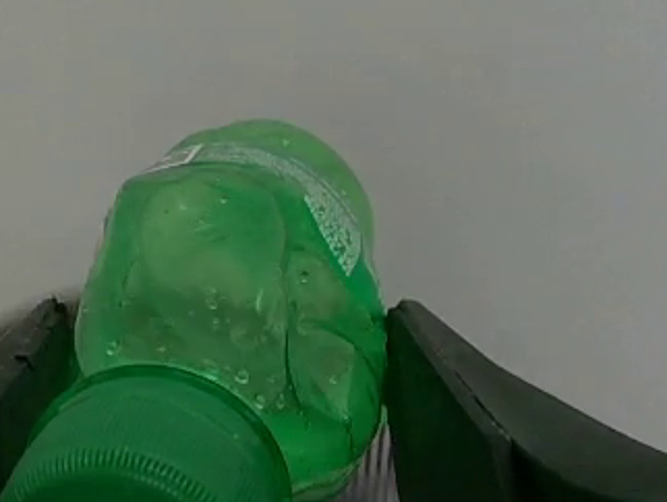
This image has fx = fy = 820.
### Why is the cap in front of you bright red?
It isn't red; the cap is green.

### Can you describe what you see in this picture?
A translucent green plastic bottle with a green cap sits between two dark gripper fingers against a plain grey background.

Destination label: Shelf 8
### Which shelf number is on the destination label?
Shelf 8

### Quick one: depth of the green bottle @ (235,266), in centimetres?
11.5 centimetres

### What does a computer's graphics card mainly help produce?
Images on the screen

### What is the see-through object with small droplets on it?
A plastic bottle

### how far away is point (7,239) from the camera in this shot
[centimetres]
46.0 centimetres

